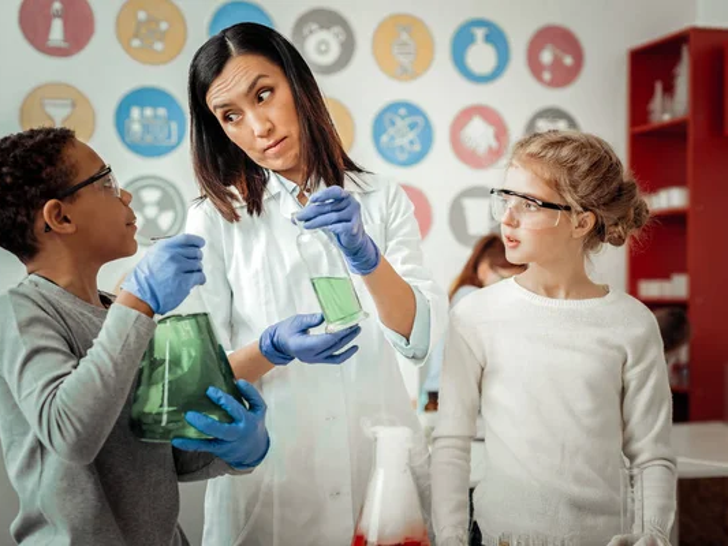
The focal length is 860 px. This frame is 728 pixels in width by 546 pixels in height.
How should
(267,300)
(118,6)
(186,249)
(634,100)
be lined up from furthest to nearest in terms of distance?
(634,100)
(118,6)
(267,300)
(186,249)

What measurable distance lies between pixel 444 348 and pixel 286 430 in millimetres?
334

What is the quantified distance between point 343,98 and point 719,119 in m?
1.70

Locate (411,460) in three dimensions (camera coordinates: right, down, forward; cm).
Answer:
(6, 23, 106)

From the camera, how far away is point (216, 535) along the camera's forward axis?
1.46 meters

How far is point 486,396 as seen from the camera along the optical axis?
4.33 feet

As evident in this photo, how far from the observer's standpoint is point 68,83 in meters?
3.49

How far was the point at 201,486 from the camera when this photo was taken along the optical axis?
6.49 ft

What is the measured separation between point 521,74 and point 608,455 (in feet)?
10.6

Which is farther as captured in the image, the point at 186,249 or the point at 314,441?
the point at 314,441

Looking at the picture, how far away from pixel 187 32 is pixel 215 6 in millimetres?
168

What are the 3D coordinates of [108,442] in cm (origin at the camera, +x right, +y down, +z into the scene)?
(-33, 22, 109)

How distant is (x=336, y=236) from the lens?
119cm

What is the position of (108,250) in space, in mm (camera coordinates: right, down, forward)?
(-350, -31, 1176)

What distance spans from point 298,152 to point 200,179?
0.60 ft

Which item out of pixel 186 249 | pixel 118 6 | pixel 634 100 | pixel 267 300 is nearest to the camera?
pixel 186 249

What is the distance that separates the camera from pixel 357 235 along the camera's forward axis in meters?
1.20

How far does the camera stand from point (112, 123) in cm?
356

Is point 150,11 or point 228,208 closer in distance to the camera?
point 228,208

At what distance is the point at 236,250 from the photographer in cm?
149

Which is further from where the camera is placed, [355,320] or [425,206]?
[425,206]

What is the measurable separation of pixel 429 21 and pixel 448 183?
0.77 metres

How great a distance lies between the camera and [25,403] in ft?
3.20
